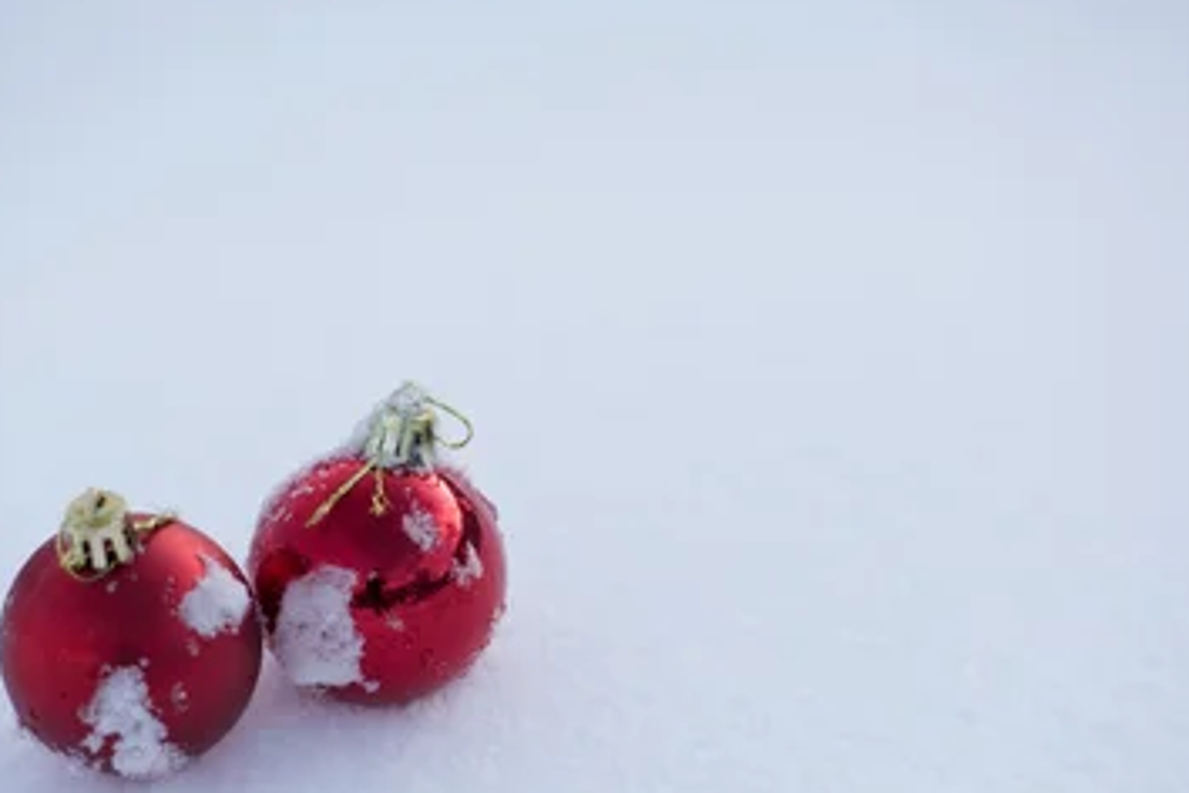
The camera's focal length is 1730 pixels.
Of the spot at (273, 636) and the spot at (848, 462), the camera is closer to the spot at (273, 636).
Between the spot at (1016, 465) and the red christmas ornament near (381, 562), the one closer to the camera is the red christmas ornament near (381, 562).
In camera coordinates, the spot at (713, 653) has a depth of 432 mm.
